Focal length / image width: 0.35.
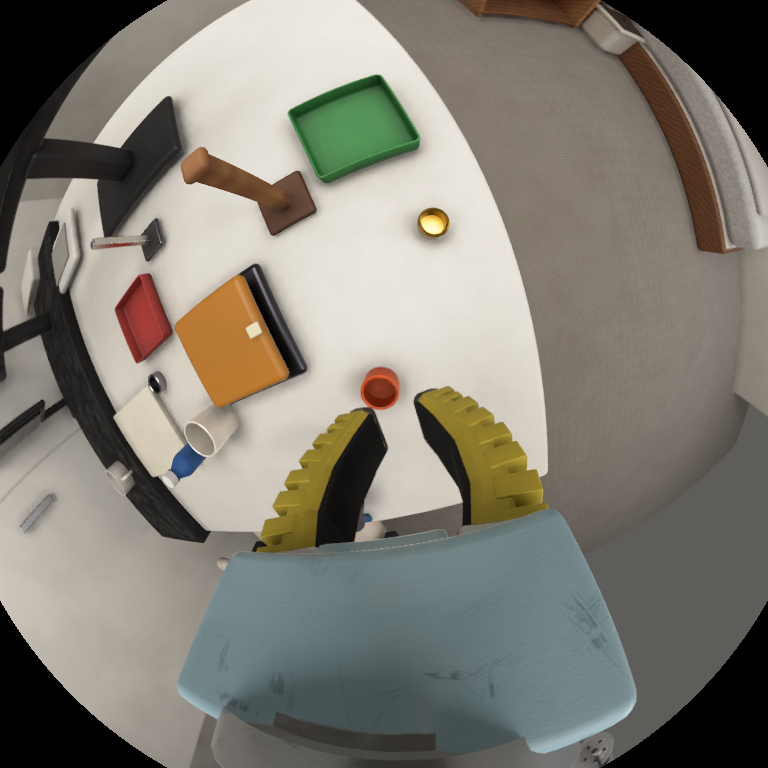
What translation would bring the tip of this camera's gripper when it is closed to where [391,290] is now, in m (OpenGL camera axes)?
(0.001, 0.138, -0.177)

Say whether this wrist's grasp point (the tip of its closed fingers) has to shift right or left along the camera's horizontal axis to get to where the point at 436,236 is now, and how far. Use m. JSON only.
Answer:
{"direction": "right", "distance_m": 0.050}

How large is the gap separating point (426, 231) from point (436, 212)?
2.8cm

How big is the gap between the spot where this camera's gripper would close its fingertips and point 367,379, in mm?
199

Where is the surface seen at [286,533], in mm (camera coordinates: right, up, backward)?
(-30, -46, -69)

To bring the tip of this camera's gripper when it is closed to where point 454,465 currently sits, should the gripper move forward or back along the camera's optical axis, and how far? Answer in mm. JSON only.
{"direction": "back", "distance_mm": 47}

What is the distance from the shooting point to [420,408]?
0.123m

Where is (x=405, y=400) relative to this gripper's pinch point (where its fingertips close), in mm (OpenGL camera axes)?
(22, -1, -237)

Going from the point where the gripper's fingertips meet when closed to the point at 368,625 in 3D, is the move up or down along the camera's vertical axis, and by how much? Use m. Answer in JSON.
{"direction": "down", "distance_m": 0.017}

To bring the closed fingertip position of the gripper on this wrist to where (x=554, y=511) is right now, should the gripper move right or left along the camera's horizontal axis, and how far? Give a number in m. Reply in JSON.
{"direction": "right", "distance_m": 0.024}

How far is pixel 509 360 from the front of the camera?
339 mm

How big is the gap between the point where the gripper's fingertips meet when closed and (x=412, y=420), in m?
0.254

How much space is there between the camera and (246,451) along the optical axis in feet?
1.468

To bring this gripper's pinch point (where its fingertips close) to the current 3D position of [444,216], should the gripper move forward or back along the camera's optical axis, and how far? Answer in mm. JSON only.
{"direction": "forward", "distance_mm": 111}

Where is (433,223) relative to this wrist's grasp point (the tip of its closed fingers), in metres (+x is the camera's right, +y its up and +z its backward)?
(0.051, 0.214, -0.135)

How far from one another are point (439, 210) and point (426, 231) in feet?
0.097

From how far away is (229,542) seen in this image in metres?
1.067

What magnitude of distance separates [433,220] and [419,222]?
31 mm

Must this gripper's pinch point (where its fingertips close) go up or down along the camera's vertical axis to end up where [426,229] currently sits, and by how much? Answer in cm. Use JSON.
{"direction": "up", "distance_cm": 20.7}

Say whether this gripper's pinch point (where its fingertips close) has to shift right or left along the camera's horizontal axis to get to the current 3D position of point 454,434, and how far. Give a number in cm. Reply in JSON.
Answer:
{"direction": "right", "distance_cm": 1.7}
